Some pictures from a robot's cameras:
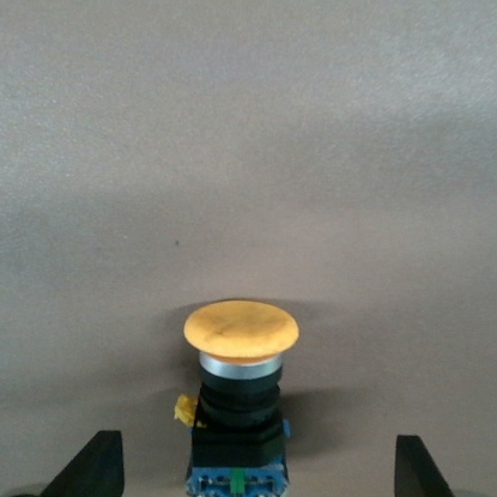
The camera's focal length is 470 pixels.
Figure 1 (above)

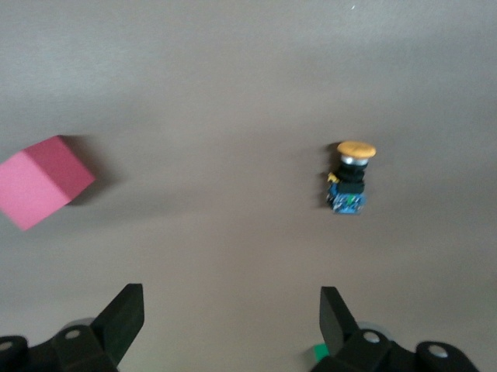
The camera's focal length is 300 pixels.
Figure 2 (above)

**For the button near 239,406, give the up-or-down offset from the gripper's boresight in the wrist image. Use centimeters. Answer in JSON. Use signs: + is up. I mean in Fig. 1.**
{"up_cm": 2.2}

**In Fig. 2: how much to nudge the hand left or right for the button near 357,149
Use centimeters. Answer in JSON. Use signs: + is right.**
{"right_cm": 12.0}

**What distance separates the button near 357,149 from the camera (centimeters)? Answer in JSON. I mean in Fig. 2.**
{"result_cm": 31.1}

